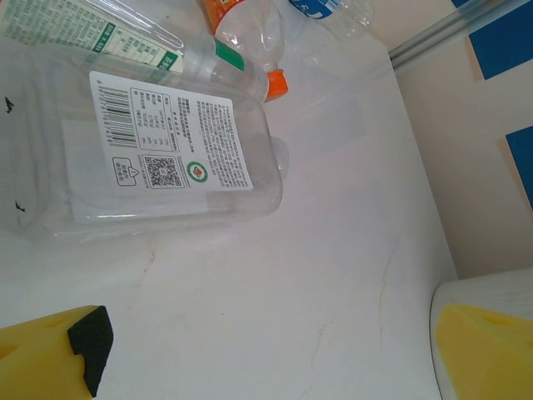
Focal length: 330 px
For the next grasp on the green-striped label near 226,53, shift left or shift right?
Answer: left
To point my fingers straight at the orange cap, up or down in my image?
Answer: up
Must the end effector translate rightward to align with the white label near 171,139?
Answer: no
